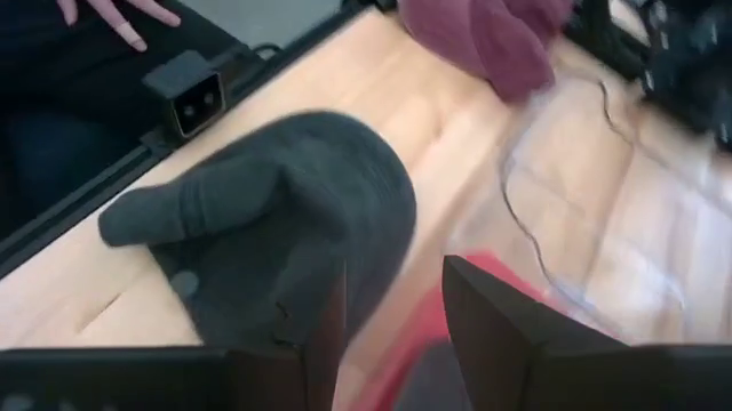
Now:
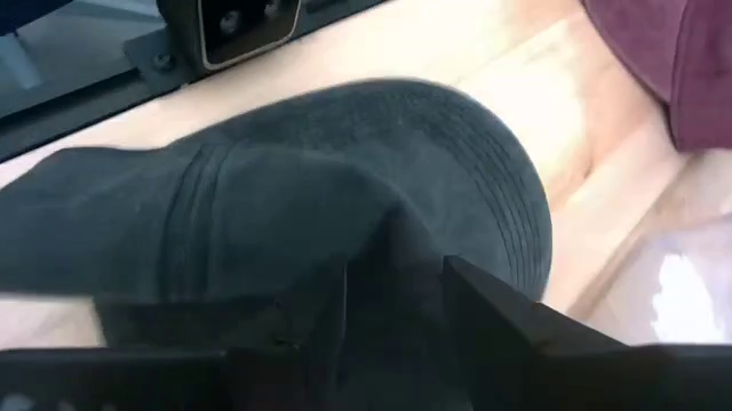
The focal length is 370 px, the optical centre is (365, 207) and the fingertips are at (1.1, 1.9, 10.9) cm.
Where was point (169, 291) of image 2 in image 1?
[189, 232]
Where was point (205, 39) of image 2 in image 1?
[179, 122]
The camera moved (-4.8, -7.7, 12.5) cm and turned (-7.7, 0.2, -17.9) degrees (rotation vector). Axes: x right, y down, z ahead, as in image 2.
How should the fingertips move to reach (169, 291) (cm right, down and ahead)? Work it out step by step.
Same point in image 1: (189, 232)
Lens distortion: small
With the camera's turn undone = (189, 232) rotated by (7.7, -0.2, 17.9) degrees = (194, 127)
Disparity in y = 127 − 291 = -164 px
Pixels from centre = 127 − 207 = -80 px
Depth = (focal length × move down − pixels from centre × move ahead) ÷ disparity = (370 × (-7.7) − (-80) × 12.5) ÷ (-164) = (-2849 − (-1000)) ÷ (-164) = -1849 ÷ (-164) = 11.3 cm
Right of the camera = (x − centre x) × depth ÷ focal length = (169 − 365) × 11.3 ÷ 370 = -6.0 cm
Down from the camera = (y − centre y) × depth ÷ focal length = (291 − 207) × 11.3 ÷ 370 = 2.6 cm
From the fingertips = (right, down, depth) − fingertips = (-6.0, 2.6, 11.3) − (1.1, 1.9, 10.9) = (-7.1, 0.7, 0.4) cm
Between the fingers? no
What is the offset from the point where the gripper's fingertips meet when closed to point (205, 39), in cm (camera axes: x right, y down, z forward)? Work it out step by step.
Same point in image 1: (179, 122)
Lens distortion: small
With the camera's turn undone = (179, 122) rotated by (7.7, -0.2, 17.9) degrees = (213, 11)
Disparity in y = 11 − 39 = -28 px
Pixels from centre = 11 − 207 = -196 px
Depth = (focal length × move down − pixels from centre × move ahead) ÷ disparity = (370 × (-7.7) − (-196) × 12.5) ÷ (-28) = (-2849 − (-2450)) ÷ (-28) = -399 ÷ (-28) = 14.2 cm
Right of the camera = (x − centre x) × depth ÷ focal length = (205 − 365) × 14.2 ÷ 370 = -6.1 cm
Down from the camera = (y − centre y) × depth ÷ focal length = (39 − 207) × 14.2 ÷ 370 = -6.4 cm
From the fingertips = (right, down, depth) − fingertips = (-6.1, -6.4, 14.2) − (1.1, 1.9, 10.9) = (-7.2, -8.3, 3.3) cm
Between the fingers? no
